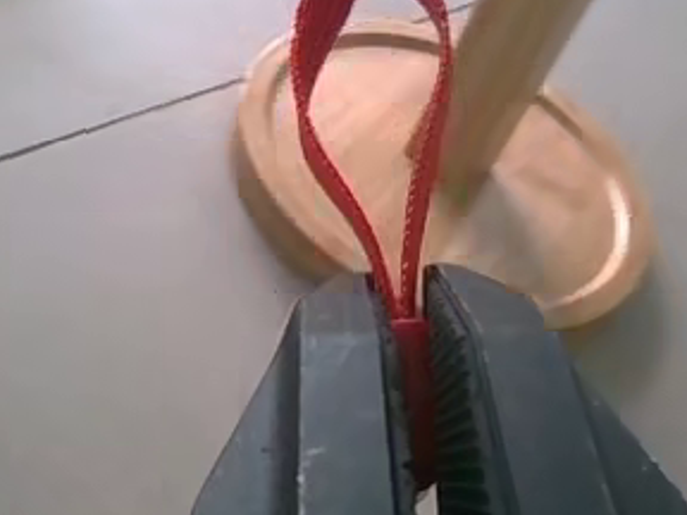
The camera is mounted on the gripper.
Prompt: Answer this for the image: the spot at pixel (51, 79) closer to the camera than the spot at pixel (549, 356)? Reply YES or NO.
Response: NO.

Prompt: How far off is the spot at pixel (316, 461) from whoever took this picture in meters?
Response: The spot at pixel (316, 461) sits about 0.069m away.

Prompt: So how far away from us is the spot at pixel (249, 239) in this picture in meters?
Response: Approximately 0.267m.

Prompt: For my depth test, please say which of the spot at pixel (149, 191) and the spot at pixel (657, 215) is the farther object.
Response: The spot at pixel (657, 215) is farther.

